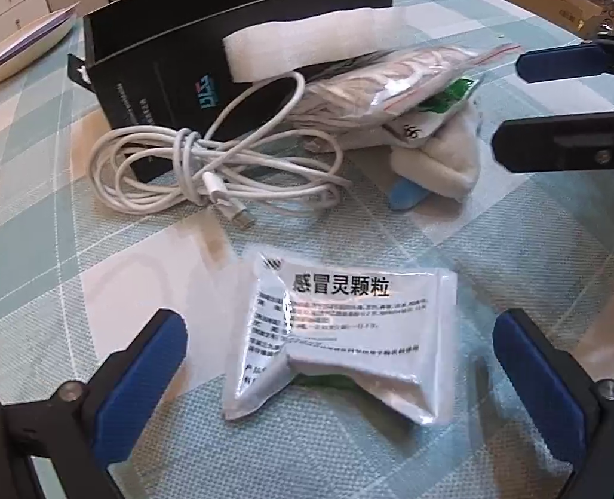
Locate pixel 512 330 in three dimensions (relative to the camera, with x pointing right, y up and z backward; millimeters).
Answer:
(60, -26, -95)

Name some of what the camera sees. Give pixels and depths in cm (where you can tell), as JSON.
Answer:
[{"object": "coiled white cable", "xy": [200, 165]}, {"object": "white medicine sachet", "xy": [343, 333], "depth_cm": 11.3}]

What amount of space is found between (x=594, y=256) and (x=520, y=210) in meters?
0.046

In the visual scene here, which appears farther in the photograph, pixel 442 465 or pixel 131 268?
pixel 131 268

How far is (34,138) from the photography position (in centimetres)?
22.8

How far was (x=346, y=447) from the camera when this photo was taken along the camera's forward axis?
4.31 inches

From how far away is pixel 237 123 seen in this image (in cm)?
19.0

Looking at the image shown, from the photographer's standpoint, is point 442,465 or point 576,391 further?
point 442,465

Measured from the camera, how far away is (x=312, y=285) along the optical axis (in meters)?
0.128

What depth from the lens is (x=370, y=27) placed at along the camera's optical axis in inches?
5.71

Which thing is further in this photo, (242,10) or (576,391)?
(242,10)

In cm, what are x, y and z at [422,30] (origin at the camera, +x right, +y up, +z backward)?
(10.0, 19.2, -27.0)

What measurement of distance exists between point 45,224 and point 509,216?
0.822 ft

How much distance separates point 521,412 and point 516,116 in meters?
0.179

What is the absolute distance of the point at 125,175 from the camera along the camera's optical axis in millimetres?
164

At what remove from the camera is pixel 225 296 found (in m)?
0.145

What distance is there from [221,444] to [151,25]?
26.2 centimetres

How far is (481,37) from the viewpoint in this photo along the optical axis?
0.861 ft
